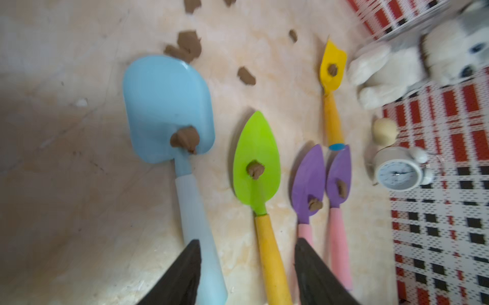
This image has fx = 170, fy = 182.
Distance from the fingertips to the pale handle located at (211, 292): 2.8 inches.
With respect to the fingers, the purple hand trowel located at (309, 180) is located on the right.
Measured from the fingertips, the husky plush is 17.4 inches away.
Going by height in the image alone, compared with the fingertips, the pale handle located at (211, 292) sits lower.
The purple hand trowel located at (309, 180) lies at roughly 10.0 inches from the camera.
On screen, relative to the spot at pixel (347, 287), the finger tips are higher.
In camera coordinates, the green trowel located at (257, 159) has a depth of 8.2 inches.
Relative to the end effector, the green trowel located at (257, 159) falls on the right.
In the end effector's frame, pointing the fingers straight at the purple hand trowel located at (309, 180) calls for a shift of 3.7 inches right and 2.5 inches down.
